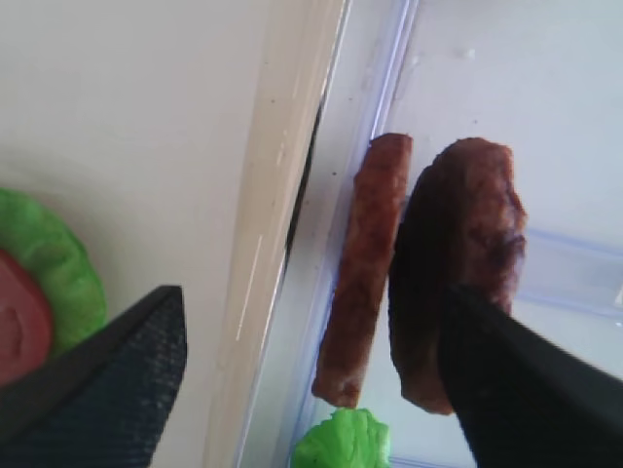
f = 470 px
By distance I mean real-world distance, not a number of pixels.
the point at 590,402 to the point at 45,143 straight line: 20.5 centimetres
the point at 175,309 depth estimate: 11.2 centimetres
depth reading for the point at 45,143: 19.6 centimetres
